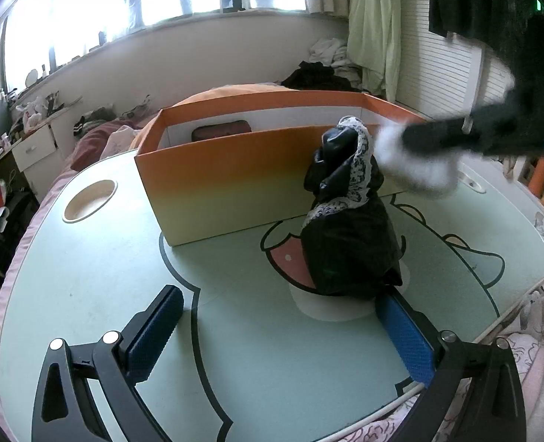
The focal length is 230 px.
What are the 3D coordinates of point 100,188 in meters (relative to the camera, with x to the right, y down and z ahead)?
(-0.204, -0.039, 0.213)

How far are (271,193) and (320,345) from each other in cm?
9.2

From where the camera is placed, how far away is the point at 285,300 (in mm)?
117

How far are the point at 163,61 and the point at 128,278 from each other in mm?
1468

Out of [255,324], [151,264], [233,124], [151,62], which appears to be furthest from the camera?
[151,62]

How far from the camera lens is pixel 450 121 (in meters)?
0.084

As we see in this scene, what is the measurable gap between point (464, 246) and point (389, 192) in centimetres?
8.6

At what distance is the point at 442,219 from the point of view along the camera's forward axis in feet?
0.531

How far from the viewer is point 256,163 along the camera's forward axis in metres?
0.123

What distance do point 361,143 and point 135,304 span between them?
0.477 feet

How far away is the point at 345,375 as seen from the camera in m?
0.084

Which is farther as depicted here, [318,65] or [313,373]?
[318,65]

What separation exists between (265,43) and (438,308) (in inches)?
60.51

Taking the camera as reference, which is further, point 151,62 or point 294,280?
point 151,62

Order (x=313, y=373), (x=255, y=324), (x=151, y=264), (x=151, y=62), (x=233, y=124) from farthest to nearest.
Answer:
(x=151, y=62) > (x=233, y=124) > (x=151, y=264) > (x=255, y=324) > (x=313, y=373)

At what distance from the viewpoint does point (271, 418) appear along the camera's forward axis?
7.1 centimetres

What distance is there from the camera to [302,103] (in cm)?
23.0

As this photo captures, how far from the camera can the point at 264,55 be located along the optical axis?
1.153m

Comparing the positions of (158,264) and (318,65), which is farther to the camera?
(318,65)

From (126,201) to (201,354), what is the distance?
16.6cm

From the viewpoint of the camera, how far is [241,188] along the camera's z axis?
0.433 feet

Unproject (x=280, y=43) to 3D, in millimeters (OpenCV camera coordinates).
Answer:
(45, -1119, 1116)

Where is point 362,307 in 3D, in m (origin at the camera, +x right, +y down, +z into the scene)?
(0.049, 0.047, 0.111)
